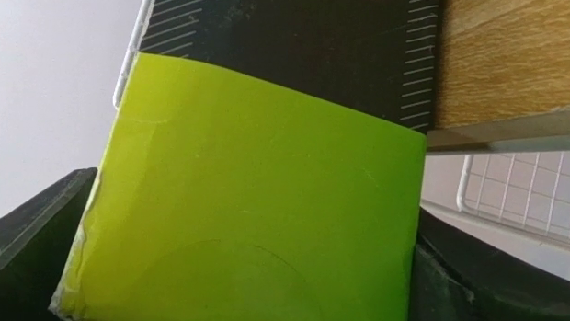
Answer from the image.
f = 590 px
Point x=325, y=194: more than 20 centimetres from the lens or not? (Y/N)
N

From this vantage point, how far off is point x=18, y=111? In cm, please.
56.9 centimetres

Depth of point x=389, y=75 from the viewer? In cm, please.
11.1 centimetres

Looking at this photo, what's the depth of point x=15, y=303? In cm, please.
8.8 centimetres

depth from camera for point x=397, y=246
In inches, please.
4.0 inches

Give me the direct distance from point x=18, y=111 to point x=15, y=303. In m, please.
0.536 metres

